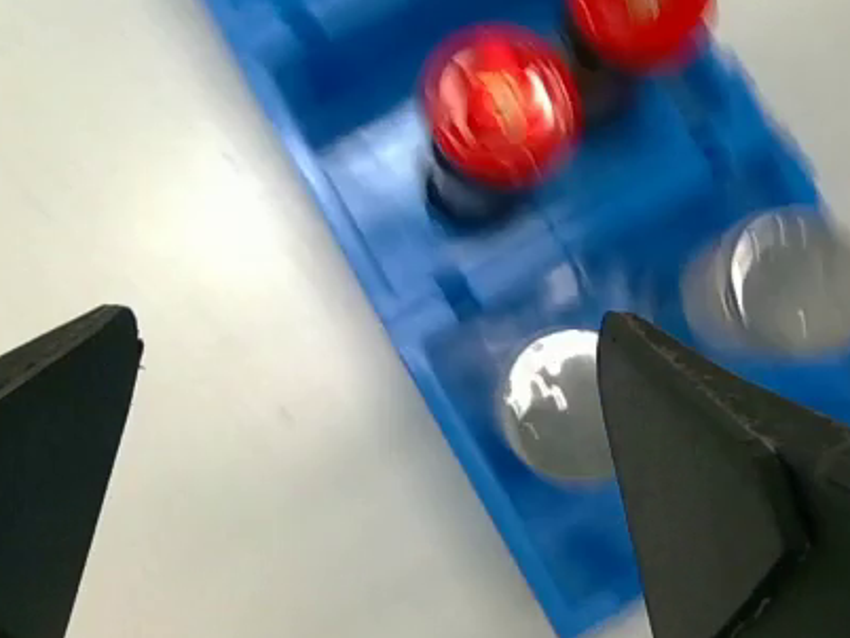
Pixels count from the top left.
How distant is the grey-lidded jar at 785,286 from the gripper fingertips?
0.247 m.

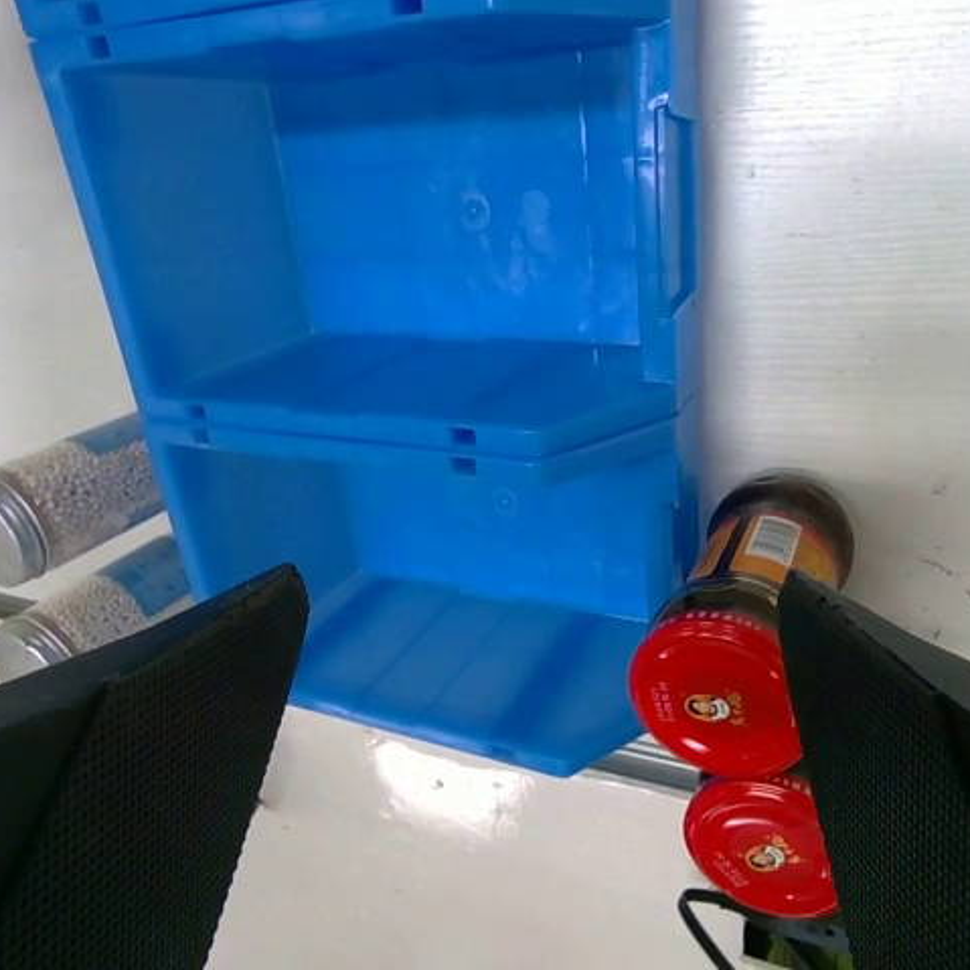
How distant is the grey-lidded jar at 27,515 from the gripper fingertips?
0.351 m.

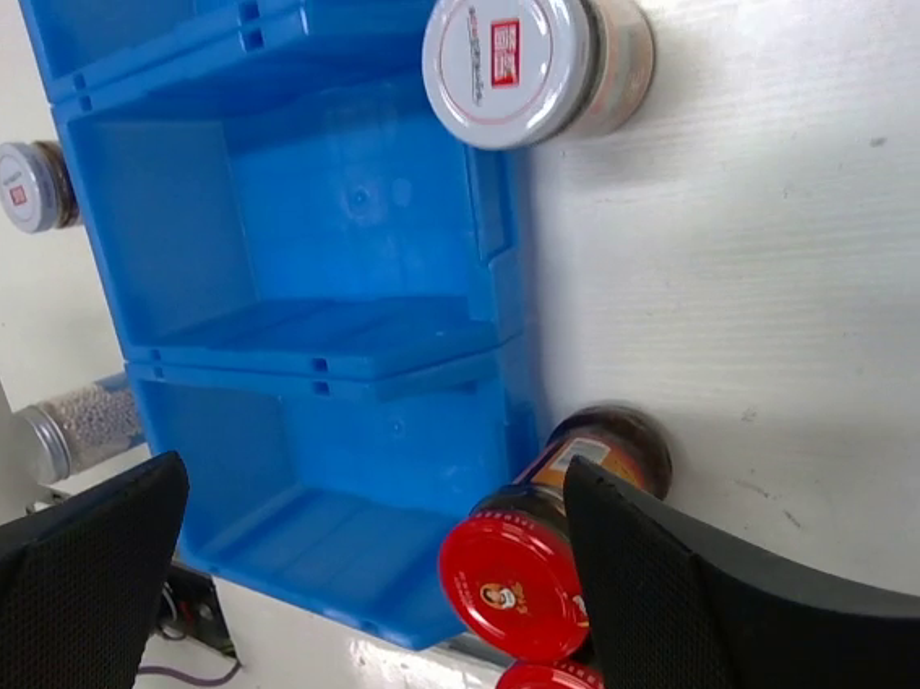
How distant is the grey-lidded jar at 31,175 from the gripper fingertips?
0.402 m.

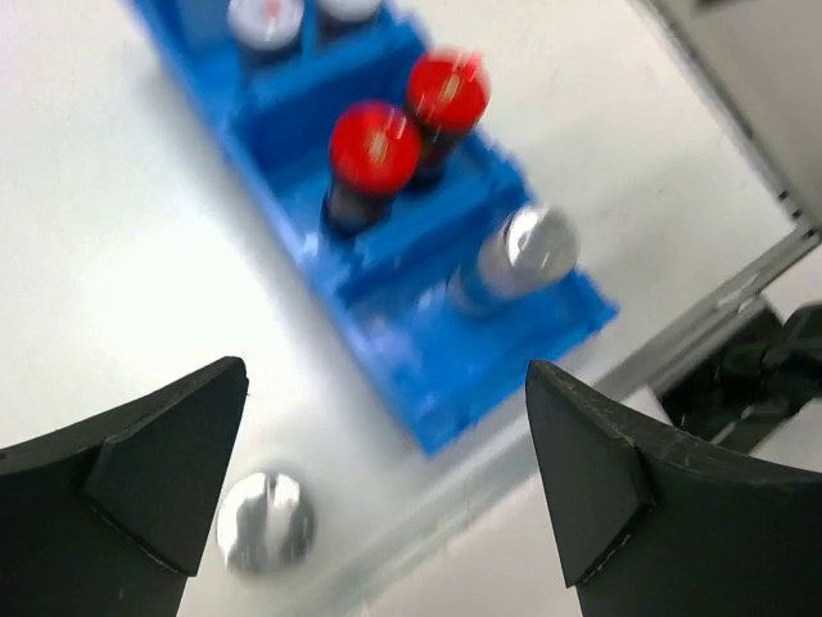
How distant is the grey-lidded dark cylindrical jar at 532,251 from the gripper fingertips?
0.234 m.

